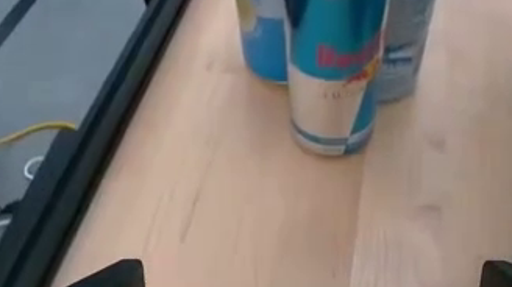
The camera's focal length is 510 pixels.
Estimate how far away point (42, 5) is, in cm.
184.3
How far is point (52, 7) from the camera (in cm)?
183.8
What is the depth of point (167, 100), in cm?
34.9
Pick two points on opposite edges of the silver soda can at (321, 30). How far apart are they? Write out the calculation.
Physical size ≈ 4.5 cm
Edges: (288, 30), (381, 30)
Size in pixels = 381 - 288 = 93 px
